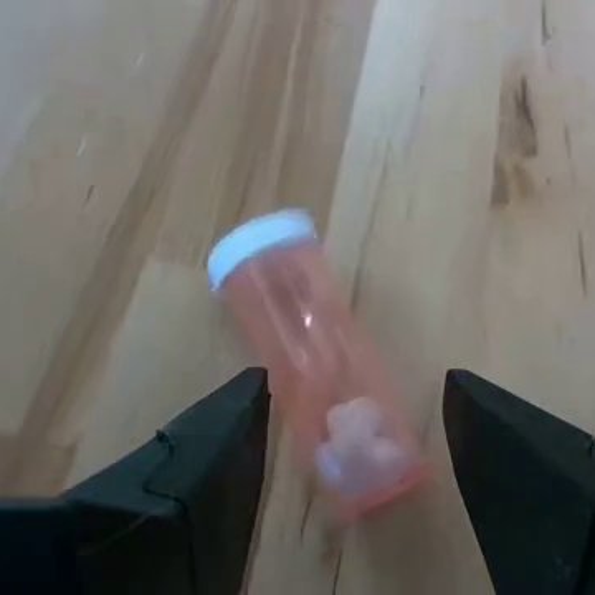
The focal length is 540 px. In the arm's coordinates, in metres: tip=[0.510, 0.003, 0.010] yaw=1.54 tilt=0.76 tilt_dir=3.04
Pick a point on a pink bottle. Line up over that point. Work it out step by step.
Pink bottle: pixel (313, 380)
Where the gripper would land: (355, 413)
Error right in the image ≈ -0.009 m
Error up in the image ≈ 0.008 m
Image right, in the arm's axes = (cos(yaw), sin(yaw)) = (cos(1.54), sin(1.54)) = (0.031, 1.000)
Image up, in the arm's axes = (-sin(yaw), cos(yaw)) = (-1.000, 0.031)
Move = error right · image right + error up · image up = -0.009 · (0.031, 1.000) + 0.008 · (-1.000, 0.031) = (-0.008, -0.009) m
Target = tip + move = (0.510, 0.003) + (-0.008, -0.009) = (0.502, -0.006) m
Distance to move = √((-0.008)² + (-0.009)²) = 0.012 m
Lined up already (within 0.02 m)? 0.012 < 0.02, so yes
